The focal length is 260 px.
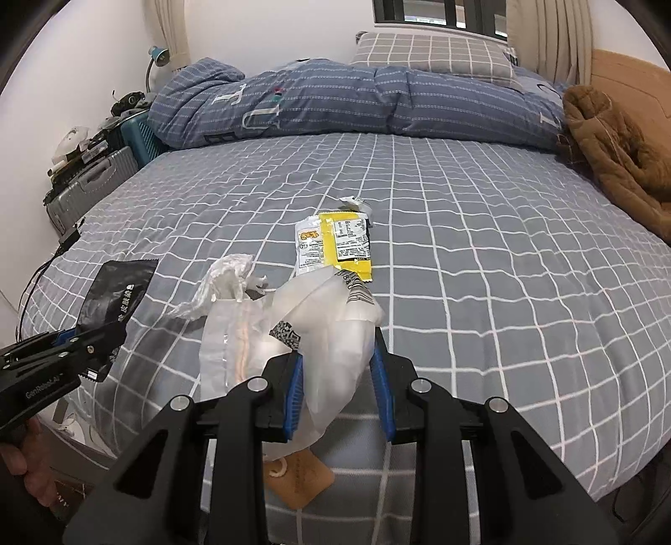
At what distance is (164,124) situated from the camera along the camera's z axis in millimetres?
758

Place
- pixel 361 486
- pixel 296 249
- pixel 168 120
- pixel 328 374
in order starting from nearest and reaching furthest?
pixel 328 374, pixel 361 486, pixel 296 249, pixel 168 120

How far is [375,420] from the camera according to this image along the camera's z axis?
0.143m

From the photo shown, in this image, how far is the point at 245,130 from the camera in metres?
0.751

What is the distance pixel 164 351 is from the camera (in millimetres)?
192

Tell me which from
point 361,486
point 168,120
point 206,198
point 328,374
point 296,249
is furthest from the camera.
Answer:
point 168,120

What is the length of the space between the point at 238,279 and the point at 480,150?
0.693m

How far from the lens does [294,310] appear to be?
4.58 inches

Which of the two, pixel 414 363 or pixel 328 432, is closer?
pixel 328 432

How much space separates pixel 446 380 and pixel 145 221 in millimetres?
545

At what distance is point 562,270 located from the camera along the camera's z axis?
22.9 cm

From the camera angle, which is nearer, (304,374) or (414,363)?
(304,374)

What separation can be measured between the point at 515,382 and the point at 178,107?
4.070ft

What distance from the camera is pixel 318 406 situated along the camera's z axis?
0.295ft

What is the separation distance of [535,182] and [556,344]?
1.410ft

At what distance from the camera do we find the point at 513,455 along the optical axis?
4.0 cm

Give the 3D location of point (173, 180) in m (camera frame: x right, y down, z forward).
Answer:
(-0.467, -0.258, 0.577)

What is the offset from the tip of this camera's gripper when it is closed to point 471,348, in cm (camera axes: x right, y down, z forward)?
(10.3, 2.3, 5.3)

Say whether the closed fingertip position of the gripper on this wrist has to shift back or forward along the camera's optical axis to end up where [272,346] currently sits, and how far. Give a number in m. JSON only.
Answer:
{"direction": "back", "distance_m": 0.022}

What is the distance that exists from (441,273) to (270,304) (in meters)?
0.175

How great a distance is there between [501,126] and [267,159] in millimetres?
692

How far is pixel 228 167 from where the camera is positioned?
0.573m

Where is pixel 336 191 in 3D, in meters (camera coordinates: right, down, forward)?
(-0.009, -0.129, 0.391)

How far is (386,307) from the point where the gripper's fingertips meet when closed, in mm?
97

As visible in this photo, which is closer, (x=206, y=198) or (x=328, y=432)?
(x=328, y=432)

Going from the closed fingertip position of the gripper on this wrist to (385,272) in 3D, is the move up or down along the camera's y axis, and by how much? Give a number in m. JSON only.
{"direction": "up", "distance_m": 0.037}

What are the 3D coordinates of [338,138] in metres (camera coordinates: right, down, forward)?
(-0.008, -0.379, 0.660)
